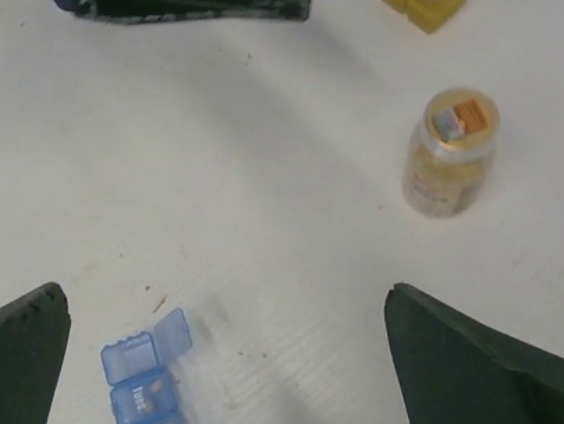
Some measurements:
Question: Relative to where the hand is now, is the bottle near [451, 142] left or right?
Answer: right

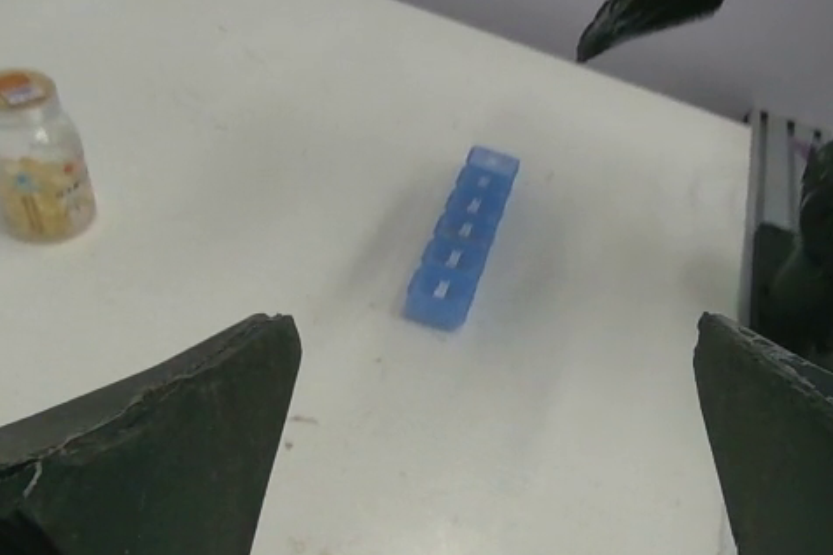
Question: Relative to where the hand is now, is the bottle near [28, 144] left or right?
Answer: left

